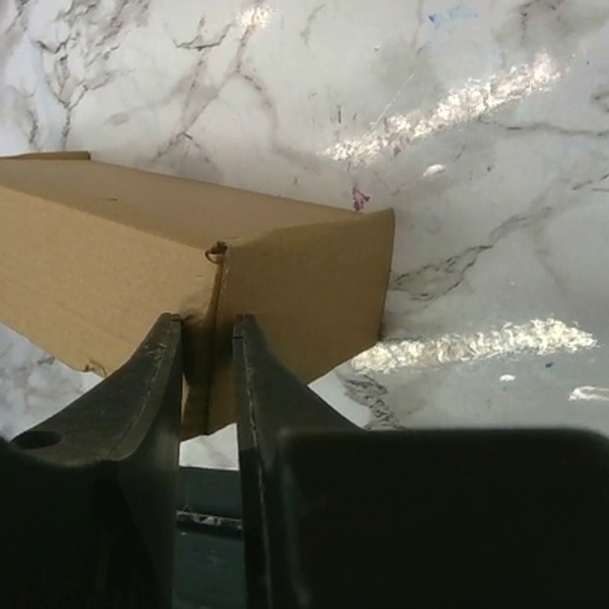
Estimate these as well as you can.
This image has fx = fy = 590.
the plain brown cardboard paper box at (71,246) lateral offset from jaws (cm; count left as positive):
+4
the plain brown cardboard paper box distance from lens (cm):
18
